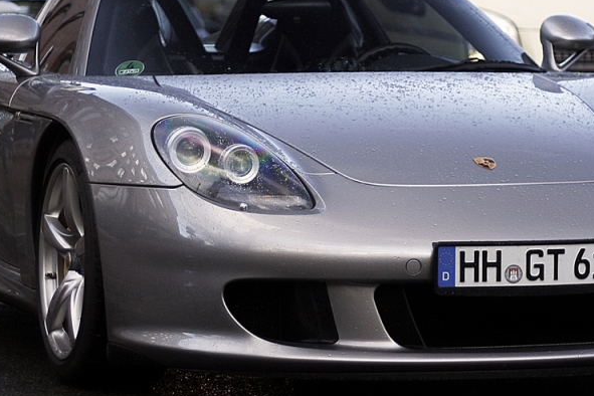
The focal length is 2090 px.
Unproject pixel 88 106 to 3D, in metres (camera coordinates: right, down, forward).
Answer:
(-0.56, -0.25, 5.69)

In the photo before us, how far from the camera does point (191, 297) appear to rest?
5249 millimetres

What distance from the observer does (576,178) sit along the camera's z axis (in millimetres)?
5403

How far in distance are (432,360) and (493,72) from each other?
1435 mm

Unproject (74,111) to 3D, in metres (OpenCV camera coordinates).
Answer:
(-0.61, -0.24, 5.73)

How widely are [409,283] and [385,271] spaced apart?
0.07 metres

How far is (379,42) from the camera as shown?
6.50 meters

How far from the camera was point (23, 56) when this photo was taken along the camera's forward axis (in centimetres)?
687

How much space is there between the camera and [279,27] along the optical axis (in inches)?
258

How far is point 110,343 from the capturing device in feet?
18.0

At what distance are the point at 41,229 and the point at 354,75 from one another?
3.33 ft

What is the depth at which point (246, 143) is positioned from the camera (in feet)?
17.5

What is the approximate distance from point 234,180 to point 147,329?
45 centimetres

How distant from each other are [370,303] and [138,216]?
0.64m

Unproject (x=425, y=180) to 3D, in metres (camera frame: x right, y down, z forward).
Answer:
(0.33, -0.04, 5.29)

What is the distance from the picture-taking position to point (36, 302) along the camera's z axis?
6.02 m

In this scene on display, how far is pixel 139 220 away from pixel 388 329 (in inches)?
27.3

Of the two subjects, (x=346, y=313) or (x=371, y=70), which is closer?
(x=346, y=313)

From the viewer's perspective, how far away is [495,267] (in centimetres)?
514
